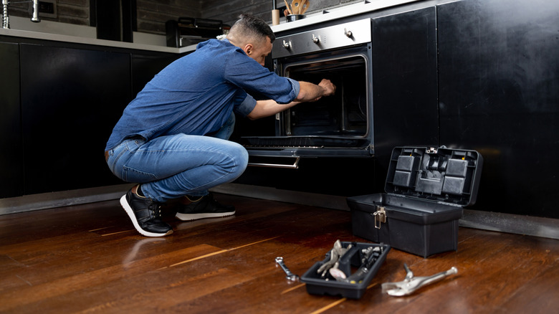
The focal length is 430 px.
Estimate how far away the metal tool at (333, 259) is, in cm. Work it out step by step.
Edge pixels: (339, 239), (332, 277)
Real size across the line of sight ≈ 11.0 cm
Apparent size = √((339 − 332)² + (277 − 239)²) = 39 px
Depth = focal length × real size / apparent size = 430 × 11.0 / 39 = 121.3 cm
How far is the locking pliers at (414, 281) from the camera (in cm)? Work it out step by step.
Edge pixels: (389, 295), (455, 266)
Real size across the line of sight ≈ 18.8 cm
Apparent size = √((455 − 389)² + (295 − 266)²) = 72 px
Depth = focal length × real size / apparent size = 430 × 18.8 / 72 = 112.3 cm
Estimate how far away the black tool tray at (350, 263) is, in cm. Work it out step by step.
Edge pixels: (300, 280), (390, 247)
Real size across the line of sight ≈ 24.5 cm
Apparent size = √((390 − 300)² + (280 − 247)²) = 96 px
Depth = focal length × real size / apparent size = 430 × 24.5 / 96 = 109.7 cm
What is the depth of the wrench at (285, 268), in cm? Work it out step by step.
Edge pixels: (276, 257), (295, 281)
Real size across the line of sight ≈ 9.1 cm
Apparent size = √((295 − 276)² + (281 − 257)²) = 31 px
Depth = focal length × real size / apparent size = 430 × 9.1 / 31 = 126.2 cm
